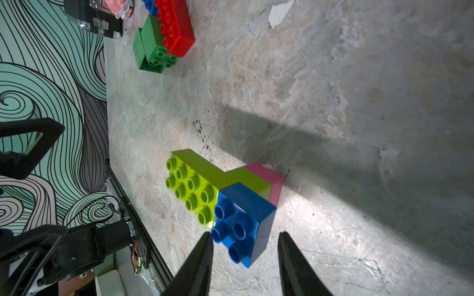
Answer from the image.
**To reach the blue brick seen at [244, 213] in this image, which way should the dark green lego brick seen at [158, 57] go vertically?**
Down.

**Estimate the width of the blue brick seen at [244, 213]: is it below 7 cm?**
Yes.

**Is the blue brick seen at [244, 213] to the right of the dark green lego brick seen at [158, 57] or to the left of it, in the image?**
Right.

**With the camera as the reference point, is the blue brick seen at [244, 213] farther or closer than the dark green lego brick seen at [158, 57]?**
Closer.

